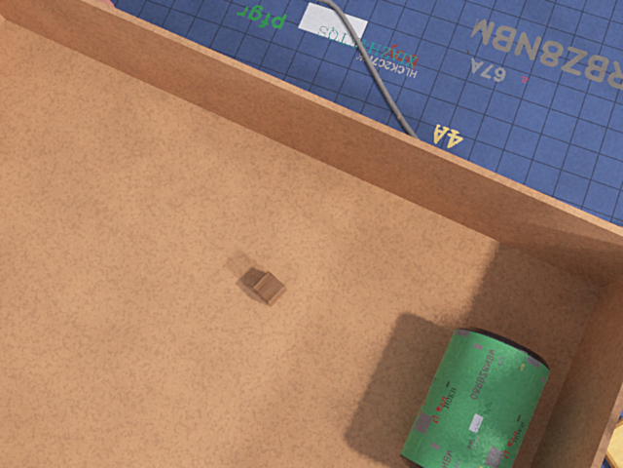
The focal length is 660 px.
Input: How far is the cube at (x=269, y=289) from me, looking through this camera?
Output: 53.4 cm
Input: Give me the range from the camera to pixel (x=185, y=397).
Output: 53.5 cm
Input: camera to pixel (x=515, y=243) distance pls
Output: 54.0 cm
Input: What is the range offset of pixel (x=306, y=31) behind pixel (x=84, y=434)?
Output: 8.5 cm
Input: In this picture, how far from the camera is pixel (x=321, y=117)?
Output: 48.7 cm
